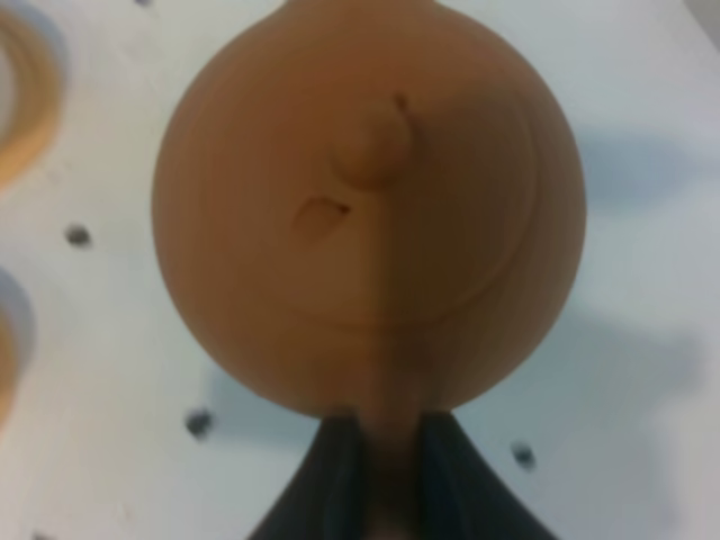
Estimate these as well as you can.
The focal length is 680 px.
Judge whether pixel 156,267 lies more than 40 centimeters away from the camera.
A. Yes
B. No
B.
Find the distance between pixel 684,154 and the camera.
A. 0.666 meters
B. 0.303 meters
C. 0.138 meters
B.
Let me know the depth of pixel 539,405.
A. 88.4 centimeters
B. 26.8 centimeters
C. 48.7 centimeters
B.
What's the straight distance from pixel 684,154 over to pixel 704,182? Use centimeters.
1.5 centimeters
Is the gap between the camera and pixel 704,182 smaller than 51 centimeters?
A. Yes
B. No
A.
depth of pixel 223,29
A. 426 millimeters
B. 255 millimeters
B.
